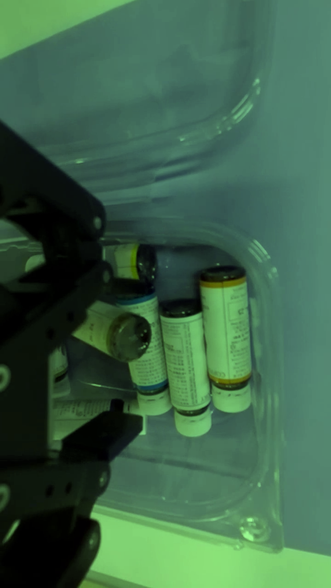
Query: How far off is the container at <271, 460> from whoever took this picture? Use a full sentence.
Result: By my estimate, the container at <271, 460> is 21.2 cm from the camera.
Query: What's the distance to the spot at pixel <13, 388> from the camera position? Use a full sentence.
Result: The distance between the lens and the spot at pixel <13, 388> is 7.5 cm.
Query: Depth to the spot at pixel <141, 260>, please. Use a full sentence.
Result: From the viewpoint of this photo, the spot at pixel <141, 260> is 18.5 cm away.
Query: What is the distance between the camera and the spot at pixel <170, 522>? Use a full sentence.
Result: By my estimate, the spot at pixel <170, 522> is 25.7 cm from the camera.
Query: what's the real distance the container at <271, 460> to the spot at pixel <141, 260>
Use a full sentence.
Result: The straight-line distance between the container at <271, 460> and the spot at pixel <141, 260> is 14.9 cm.
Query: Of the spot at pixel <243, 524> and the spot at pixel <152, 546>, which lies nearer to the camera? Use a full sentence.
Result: In the comparison between the spot at pixel <243, 524> and the spot at pixel <152, 546>, the closer to the camera is the spot at pixel <243, 524>.
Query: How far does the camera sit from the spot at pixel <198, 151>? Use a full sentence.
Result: By my estimate, the spot at pixel <198, 151> is 17.6 cm from the camera.
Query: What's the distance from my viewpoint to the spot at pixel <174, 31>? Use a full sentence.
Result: In camera coordinates, the spot at pixel <174, 31> has a depth of 16.4 cm.
